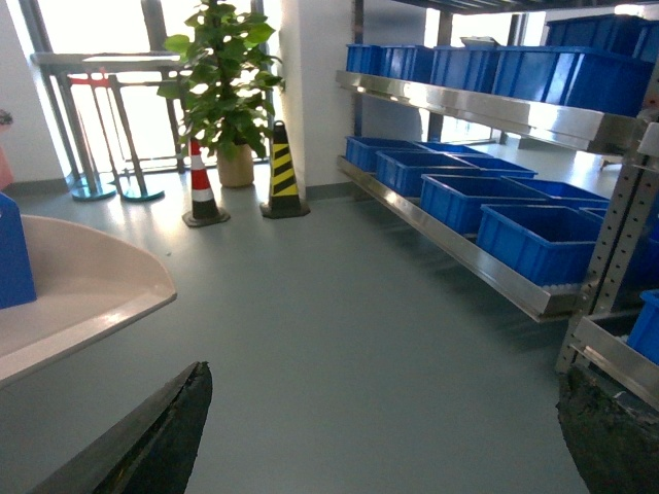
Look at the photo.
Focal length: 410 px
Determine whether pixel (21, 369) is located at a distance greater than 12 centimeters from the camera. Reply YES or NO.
YES
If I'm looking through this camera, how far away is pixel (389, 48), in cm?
220.3
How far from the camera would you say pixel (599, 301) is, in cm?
129.5
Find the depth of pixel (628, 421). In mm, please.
76
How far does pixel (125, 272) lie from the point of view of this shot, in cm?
34.8
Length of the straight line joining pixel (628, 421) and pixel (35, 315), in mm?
368
